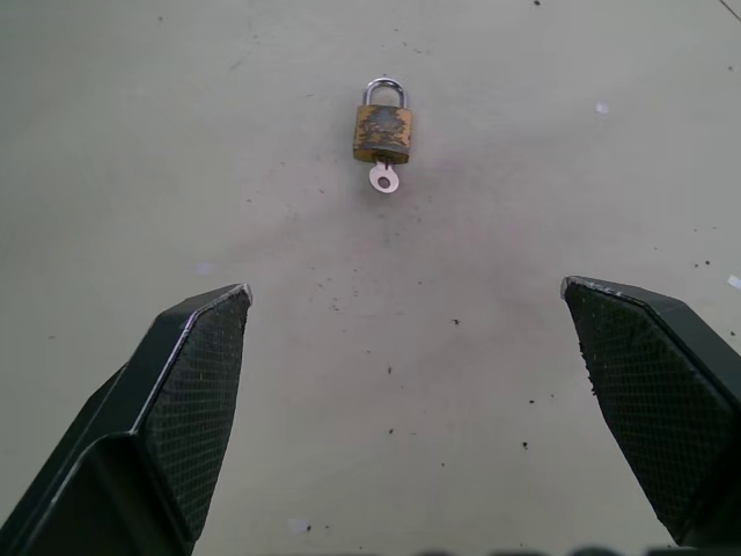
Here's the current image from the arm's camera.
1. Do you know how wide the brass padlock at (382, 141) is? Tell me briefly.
Approximately 2.2 cm.
